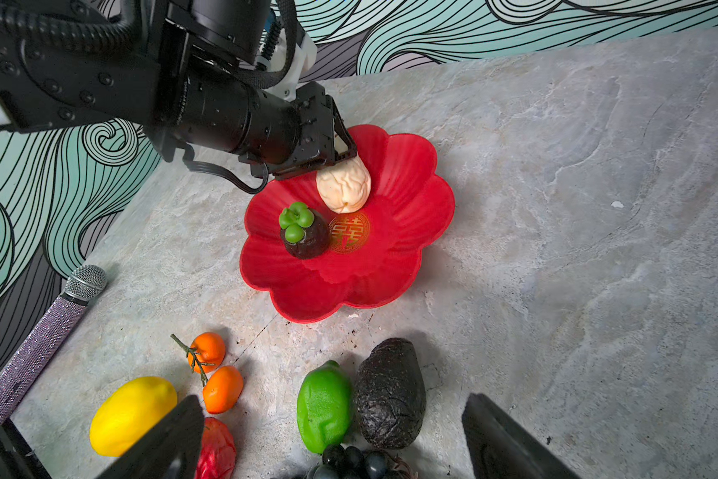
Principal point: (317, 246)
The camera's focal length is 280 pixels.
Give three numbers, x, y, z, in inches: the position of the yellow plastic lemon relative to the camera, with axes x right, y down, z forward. (-7.7, 5.8, 11.3)
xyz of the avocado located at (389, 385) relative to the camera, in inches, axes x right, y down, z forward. (1.7, 3.8, 8.4)
